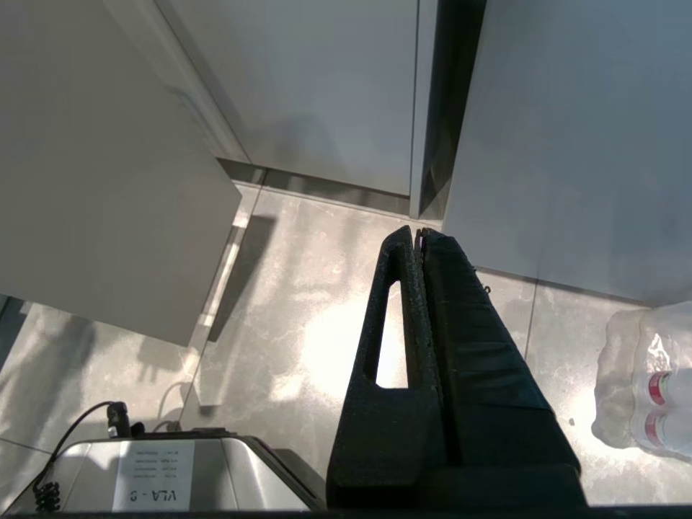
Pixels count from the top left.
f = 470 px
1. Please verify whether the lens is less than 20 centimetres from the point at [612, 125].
no
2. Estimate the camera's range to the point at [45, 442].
About 77.7 centimetres.
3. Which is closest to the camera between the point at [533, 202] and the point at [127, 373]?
The point at [533, 202] is closest.
